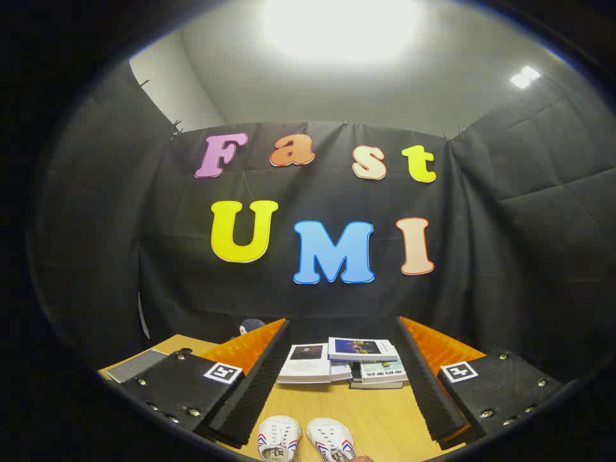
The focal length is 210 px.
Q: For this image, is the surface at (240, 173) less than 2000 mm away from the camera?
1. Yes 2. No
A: 1
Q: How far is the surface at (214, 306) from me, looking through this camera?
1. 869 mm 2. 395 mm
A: 1
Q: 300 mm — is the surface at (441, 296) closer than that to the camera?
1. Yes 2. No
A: 2
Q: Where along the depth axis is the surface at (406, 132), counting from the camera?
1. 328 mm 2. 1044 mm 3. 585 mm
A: 2
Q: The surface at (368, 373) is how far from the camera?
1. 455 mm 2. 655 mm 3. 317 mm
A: 1
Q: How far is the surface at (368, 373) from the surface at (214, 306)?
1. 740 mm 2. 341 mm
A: 1
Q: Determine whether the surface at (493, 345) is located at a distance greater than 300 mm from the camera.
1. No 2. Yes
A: 2
